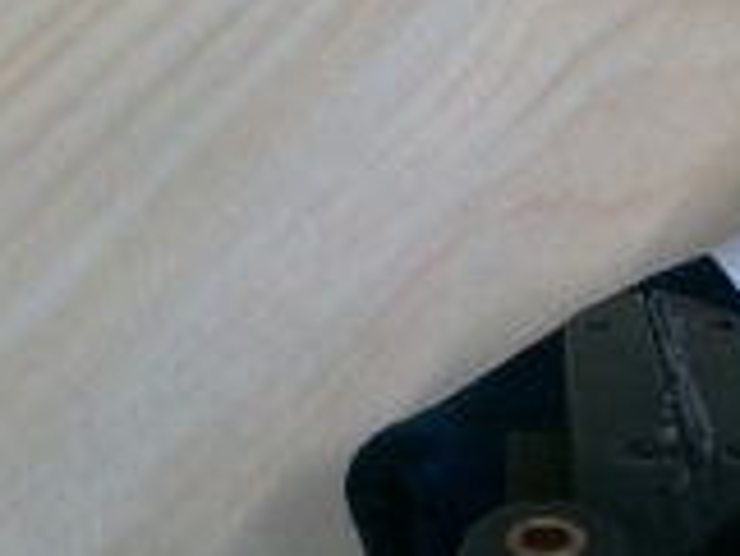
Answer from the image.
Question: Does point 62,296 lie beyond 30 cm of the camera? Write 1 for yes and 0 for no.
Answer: 0

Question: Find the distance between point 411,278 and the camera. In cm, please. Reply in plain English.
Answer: The distance from the camera to point 411,278 comes out to 12.4 cm.

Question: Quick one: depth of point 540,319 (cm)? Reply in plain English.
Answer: Point 540,319 appears at a camera distance of 12.1 cm.

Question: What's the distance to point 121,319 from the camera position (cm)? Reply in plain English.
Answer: The camera sees point 121,319 at a depth of 12.3 cm.

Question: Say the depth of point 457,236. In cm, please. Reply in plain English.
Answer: The estimated depth of point 457,236 from the camera is 12.5 cm.

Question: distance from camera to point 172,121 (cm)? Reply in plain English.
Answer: In camera coordinates, point 172,121 has a depth of 13.3 cm.

